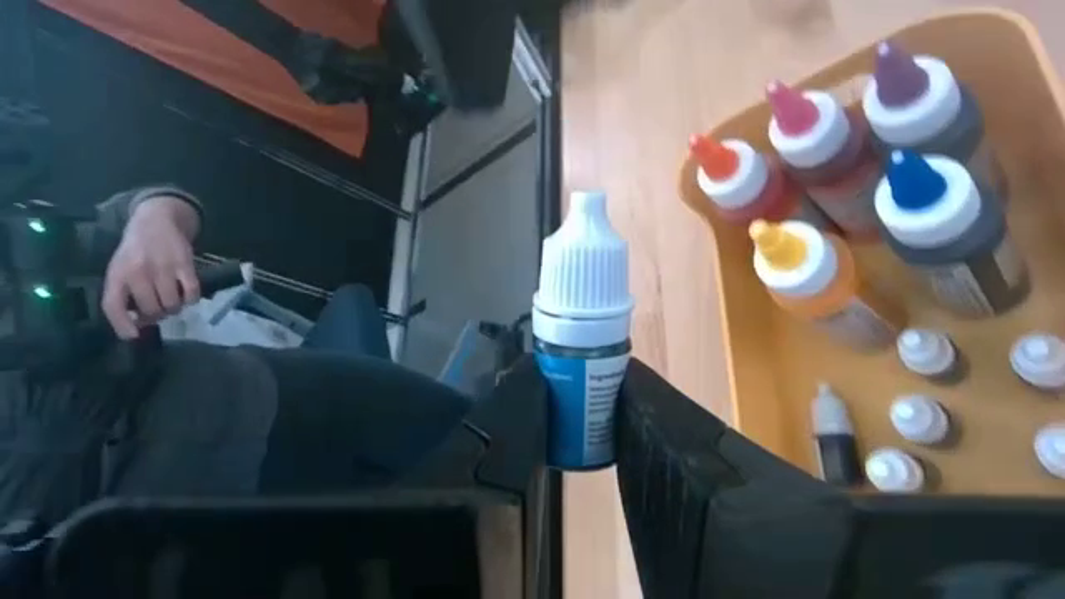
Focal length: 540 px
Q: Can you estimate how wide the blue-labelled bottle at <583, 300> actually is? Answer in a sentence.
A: I'd say 1.7 cm.
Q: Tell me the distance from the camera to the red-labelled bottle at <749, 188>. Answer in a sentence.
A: The red-labelled bottle at <749, 188> sits about 23.8 cm away.
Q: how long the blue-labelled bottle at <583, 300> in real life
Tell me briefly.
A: Around 4.9 cm, longest side.
